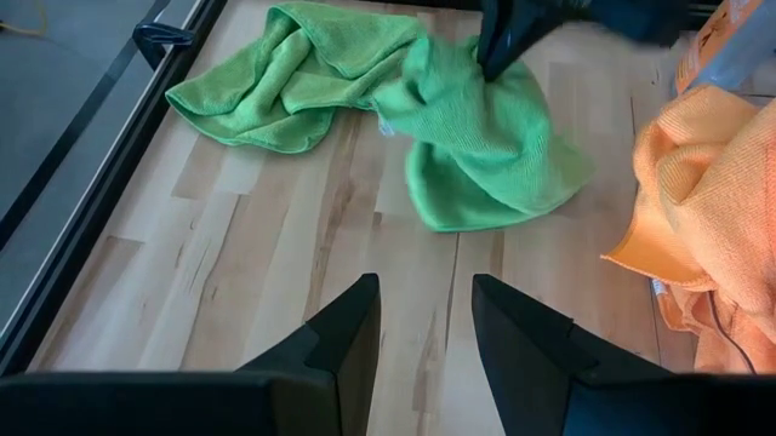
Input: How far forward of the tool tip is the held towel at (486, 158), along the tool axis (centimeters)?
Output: 22.3 cm
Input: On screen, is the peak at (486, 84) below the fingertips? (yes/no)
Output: no
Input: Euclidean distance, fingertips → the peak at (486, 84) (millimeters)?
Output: 247 mm
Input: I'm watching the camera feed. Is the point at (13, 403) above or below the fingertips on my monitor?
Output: below
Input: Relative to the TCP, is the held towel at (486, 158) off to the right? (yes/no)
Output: yes
